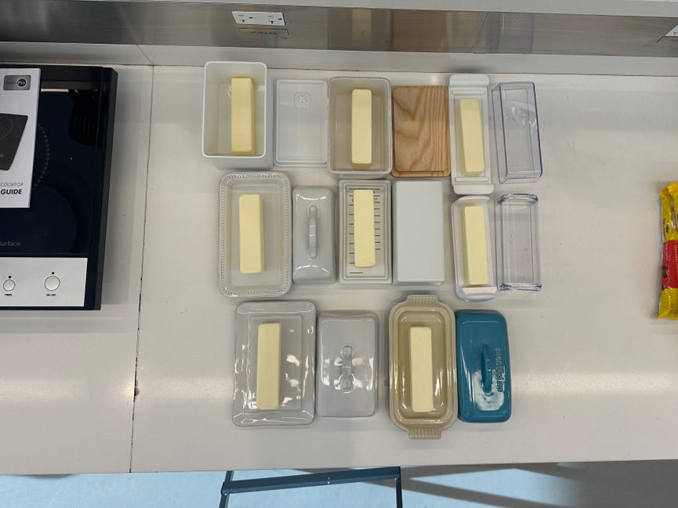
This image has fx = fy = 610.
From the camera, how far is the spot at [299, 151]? 88.6 cm
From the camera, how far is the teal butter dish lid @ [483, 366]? 84.1 cm
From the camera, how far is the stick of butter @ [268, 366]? 81.9 cm
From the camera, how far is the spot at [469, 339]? 85.2 cm
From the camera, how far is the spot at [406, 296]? 88.0 cm
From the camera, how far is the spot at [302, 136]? 89.0 cm
